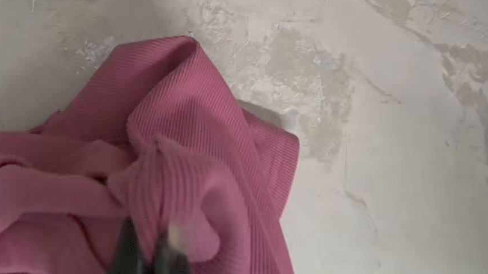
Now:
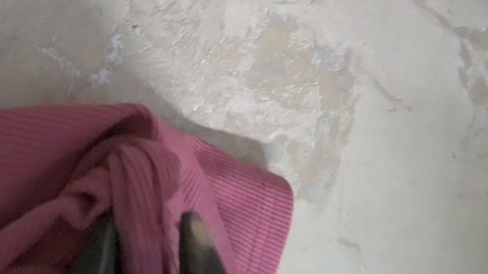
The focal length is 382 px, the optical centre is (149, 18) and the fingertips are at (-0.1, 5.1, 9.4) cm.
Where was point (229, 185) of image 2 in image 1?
[253, 129]
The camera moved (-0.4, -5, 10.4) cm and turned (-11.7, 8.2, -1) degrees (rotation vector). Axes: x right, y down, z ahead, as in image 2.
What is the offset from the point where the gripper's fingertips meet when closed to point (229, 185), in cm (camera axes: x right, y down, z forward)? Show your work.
In image 1: (253, 129)
Lens distortion: small
Corrected for the turn = (253, 129) rotated by (11.7, -8.2, 1) degrees = (192, 47)
Disparity in y = 47 − 185 = -138 px
Pixels from centre = 47 − 18 = 29 px
Depth = (focal length × move down − pixels from centre × move ahead) ÷ disparity = (382 × (-5) − 29 × 10.4) ÷ (-138) = (-1910 − 301.6) ÷ (-138) = -2211.6 ÷ (-138) = 16.0 cm
Right of the camera ≈ 3.4 cm
Down from the camera ≈ 6.6 cm
From the fingertips = (right, down, depth) − fingertips = (3.4, 6.6, 16.0) − (-0.1, 5.1, 9.4) = (3.5, 1.5, 6.6) cm
If I closed now, would that point be between the fingertips? no
